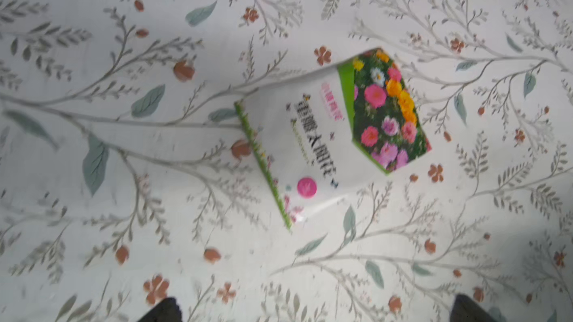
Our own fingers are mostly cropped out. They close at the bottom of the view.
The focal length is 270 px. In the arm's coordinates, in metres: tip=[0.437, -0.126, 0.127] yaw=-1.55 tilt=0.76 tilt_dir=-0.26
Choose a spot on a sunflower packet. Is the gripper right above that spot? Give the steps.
Sunflower packet: at (333, 131)
Spot straight below the gripper: (273, 269)
Offset right in the image ≈ 0.048 m
Offset up in the image ≈ 0.103 m
Image right, in the arm's axes = (cos(yaw), sin(yaw)) = (cos(-1.55), sin(-1.55)) = (0.021, -1.000)
Image up, in the arm's axes = (-sin(yaw), cos(yaw)) = (1.000, 0.021)
Move = offset right × image right + offset up × image up = 0.048 × (0.021, -1.000) + 0.103 × (1.000, 0.021) = (0.104, -0.046) m
Target = tip + move = (0.437, -0.126) + (0.104, -0.046) = (0.541, -0.172) m
Length of the move = √(0.104² + (-0.046)²) = 0.114 m
Lined up (within 0.02 m)? 0.114 ≥ 0.02, so no
